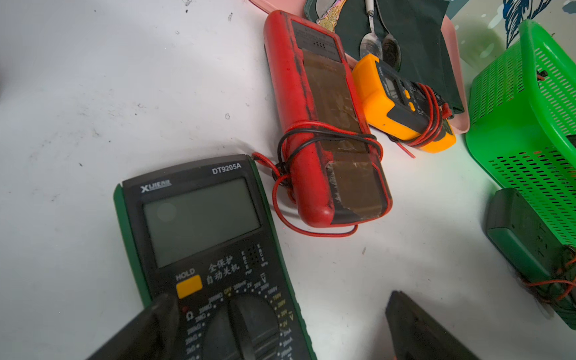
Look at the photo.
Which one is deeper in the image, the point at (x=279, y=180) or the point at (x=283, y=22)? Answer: point at (x=283, y=22)
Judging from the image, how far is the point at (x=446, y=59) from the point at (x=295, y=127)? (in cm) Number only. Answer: 37.7
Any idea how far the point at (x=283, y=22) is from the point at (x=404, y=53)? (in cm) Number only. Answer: 22.7
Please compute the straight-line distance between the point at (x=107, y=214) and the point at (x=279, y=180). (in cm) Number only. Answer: 11.0
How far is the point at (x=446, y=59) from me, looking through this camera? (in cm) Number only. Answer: 38.3
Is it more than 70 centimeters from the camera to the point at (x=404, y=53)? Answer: No
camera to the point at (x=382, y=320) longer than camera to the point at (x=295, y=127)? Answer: Yes
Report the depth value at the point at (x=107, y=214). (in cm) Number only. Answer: 13.5
